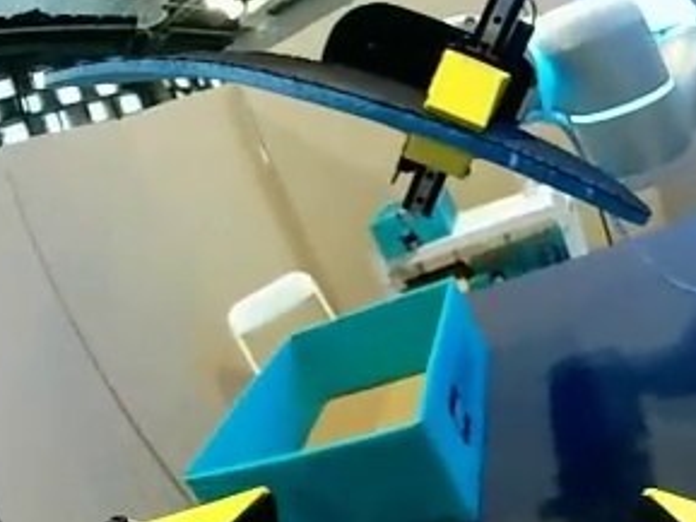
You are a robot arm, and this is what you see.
I want the one farther from the camera, point (68, 196) or point (138, 179).
[a] point (68, 196) [b] point (138, 179)
[b]
I want the one farther from the camera, point (30, 256) or point (179, 451).
[a] point (179, 451) [b] point (30, 256)
[a]
I want the one farther from the camera, point (682, 282) or point (63, 162).
[a] point (682, 282) [b] point (63, 162)
[b]
